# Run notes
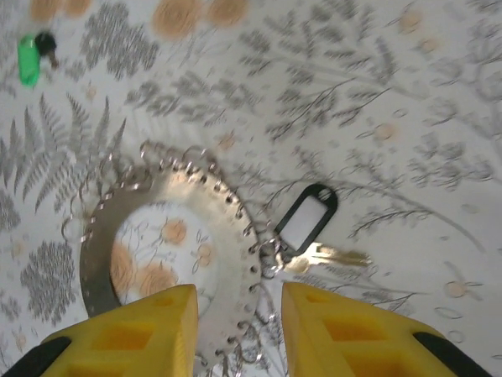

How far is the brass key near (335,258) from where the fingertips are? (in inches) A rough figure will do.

around 4 in

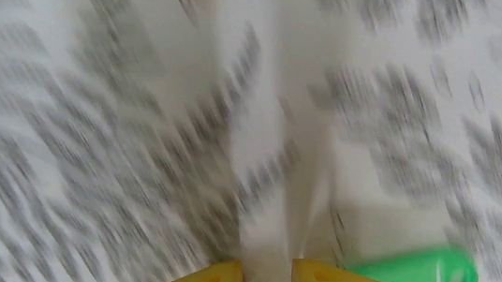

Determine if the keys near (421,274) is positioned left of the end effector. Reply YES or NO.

NO

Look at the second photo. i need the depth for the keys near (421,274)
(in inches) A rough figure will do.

around 4 in

